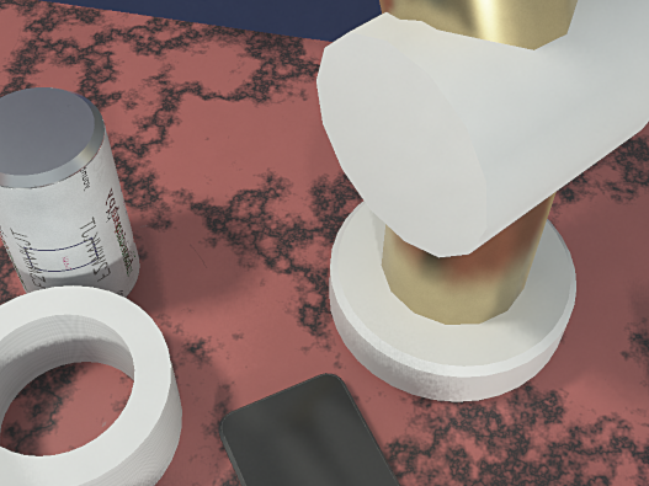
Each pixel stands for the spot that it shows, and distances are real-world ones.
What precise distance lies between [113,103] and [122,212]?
0.160m

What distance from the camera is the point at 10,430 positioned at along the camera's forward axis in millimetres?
475

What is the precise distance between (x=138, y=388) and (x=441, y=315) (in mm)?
156

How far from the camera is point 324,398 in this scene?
479mm

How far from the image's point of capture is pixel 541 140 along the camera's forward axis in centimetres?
34.6

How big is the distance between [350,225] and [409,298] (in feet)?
0.206

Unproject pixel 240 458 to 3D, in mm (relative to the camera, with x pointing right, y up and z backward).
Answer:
(-42, -108, -458)

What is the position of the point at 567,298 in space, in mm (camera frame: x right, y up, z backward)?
(130, -30, -486)

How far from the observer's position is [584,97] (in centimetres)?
35.4

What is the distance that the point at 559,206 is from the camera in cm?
57.0

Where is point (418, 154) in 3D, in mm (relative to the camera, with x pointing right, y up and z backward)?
(37, 35, -362)

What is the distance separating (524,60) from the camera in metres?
0.342

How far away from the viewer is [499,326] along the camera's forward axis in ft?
1.558

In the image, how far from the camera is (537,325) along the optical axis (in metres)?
0.476

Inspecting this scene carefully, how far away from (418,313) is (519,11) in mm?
190

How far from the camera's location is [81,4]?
1.891 metres
